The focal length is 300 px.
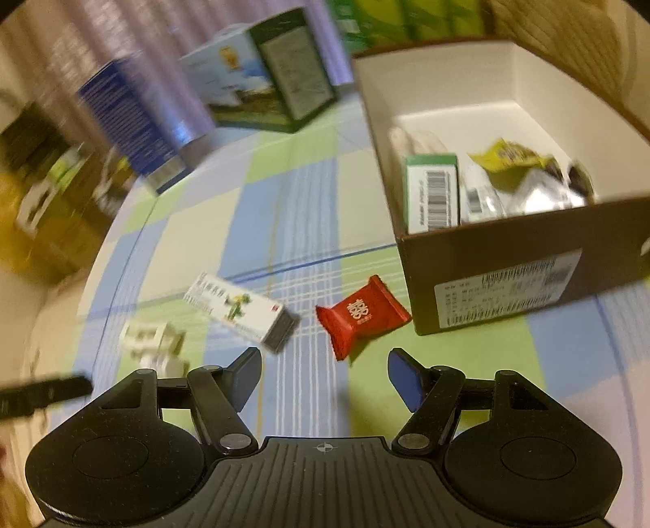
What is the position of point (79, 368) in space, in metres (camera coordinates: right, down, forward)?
(-0.377, 0.134, 0.343)

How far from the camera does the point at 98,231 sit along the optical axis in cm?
96.3

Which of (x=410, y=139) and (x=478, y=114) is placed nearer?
(x=410, y=139)

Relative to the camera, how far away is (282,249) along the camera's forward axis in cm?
32.6

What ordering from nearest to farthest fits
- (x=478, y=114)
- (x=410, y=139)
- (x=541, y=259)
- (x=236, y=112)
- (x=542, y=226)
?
(x=542, y=226), (x=541, y=259), (x=410, y=139), (x=478, y=114), (x=236, y=112)

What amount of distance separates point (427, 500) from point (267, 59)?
49.7 cm

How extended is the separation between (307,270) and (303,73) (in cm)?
34.9

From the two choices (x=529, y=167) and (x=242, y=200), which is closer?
(x=529, y=167)

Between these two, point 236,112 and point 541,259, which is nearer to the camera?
point 541,259

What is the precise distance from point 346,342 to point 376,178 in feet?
0.69

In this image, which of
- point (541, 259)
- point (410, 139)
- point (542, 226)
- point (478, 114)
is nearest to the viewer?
point (542, 226)

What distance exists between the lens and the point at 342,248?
0.985 ft

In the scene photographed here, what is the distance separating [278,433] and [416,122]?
0.42 m

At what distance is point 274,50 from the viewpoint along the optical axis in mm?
358

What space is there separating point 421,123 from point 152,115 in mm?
444

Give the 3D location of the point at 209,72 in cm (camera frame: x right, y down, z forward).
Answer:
(-21.6, -39.3, 44.4)

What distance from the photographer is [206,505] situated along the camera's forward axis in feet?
0.12

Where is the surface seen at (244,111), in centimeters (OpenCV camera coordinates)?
(-15.1, -32.2, 49.8)

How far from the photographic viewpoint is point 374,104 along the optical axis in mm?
384

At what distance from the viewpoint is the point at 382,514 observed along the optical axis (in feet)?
0.13

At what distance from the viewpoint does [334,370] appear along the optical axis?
23.4cm

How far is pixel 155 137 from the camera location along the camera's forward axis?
440 mm

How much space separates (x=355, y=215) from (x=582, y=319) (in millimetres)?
246
